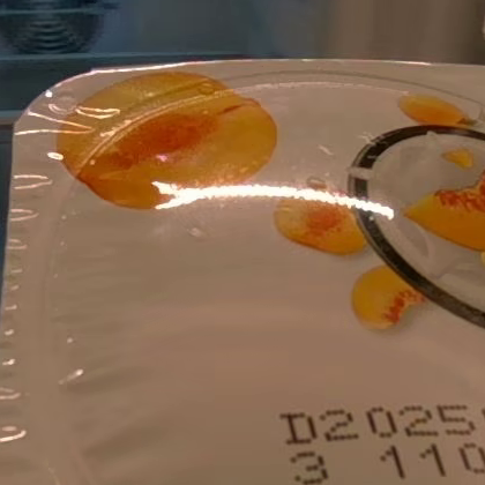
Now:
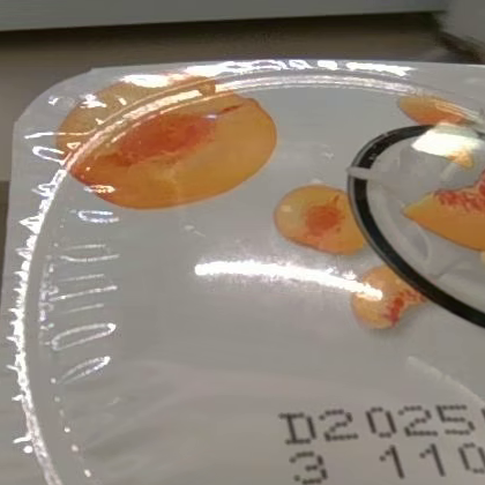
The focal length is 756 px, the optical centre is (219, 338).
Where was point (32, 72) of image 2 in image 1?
out of view
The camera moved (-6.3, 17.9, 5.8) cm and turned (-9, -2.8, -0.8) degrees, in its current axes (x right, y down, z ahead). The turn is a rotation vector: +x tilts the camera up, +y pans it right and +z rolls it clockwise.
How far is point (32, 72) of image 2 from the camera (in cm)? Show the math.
Match in image 1: out of view, so can't triangulate
Depth ≈ 46.9 cm
